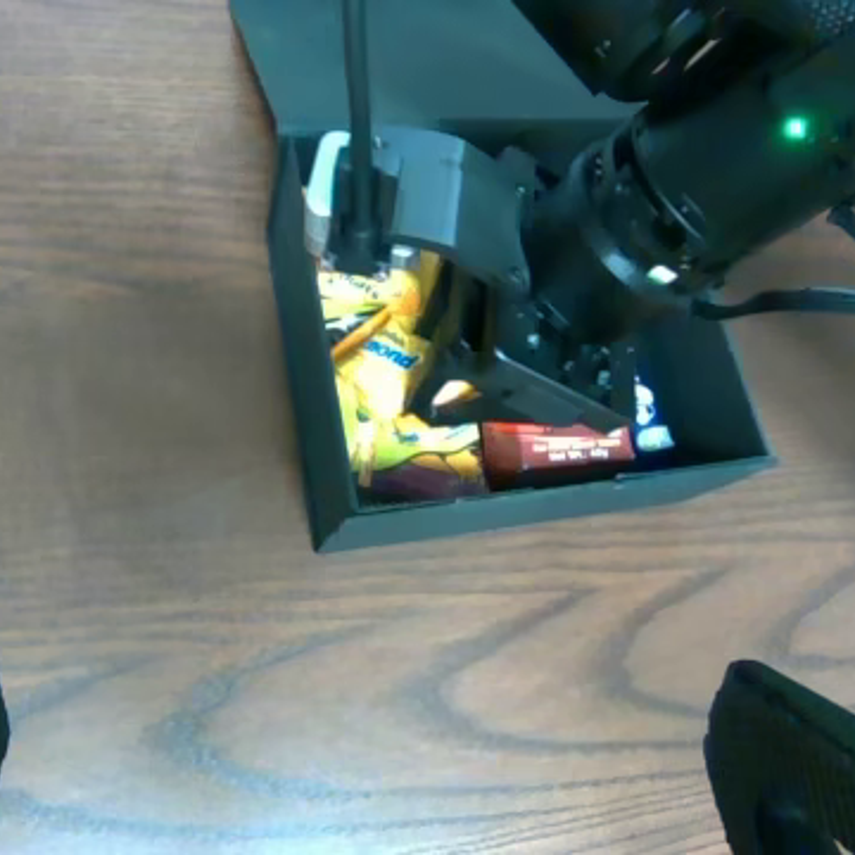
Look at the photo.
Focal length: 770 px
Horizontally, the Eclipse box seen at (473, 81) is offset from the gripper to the right.
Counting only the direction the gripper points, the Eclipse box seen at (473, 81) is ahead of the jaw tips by 37.7 centimeters.
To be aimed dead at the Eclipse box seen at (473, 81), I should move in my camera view up.
